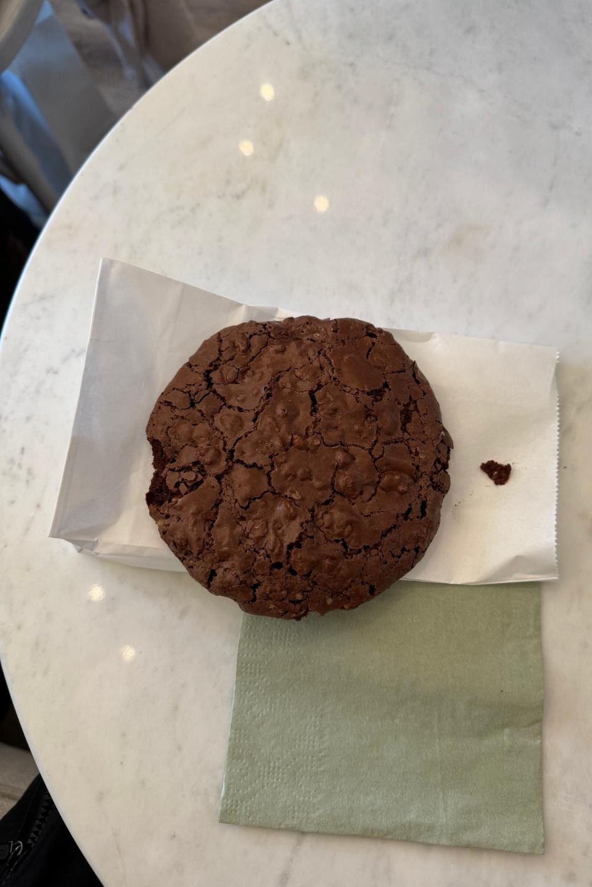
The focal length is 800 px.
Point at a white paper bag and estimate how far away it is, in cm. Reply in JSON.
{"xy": [454, 369], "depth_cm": 33.9}
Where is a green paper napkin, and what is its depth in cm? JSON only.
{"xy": [393, 720], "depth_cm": 31.7}
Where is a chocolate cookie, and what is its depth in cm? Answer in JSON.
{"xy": [298, 465], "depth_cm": 29.8}
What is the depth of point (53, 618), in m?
0.324
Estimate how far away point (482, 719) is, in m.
0.318
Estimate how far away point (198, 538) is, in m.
0.299
